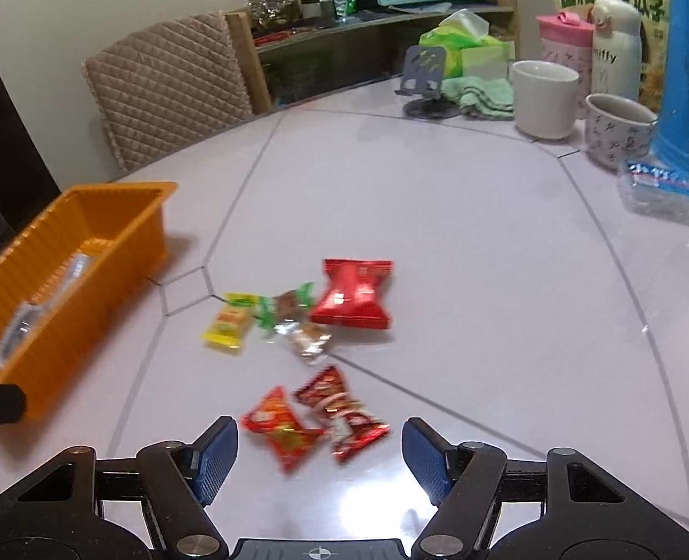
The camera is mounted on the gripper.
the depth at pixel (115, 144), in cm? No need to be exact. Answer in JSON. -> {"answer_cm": 103}
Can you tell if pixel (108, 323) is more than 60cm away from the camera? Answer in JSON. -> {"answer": false}
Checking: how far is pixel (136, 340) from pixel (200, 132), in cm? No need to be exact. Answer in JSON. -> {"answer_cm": 98}
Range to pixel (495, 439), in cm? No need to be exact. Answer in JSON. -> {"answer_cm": 21}
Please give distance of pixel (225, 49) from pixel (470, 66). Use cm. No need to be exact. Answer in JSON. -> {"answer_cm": 76}
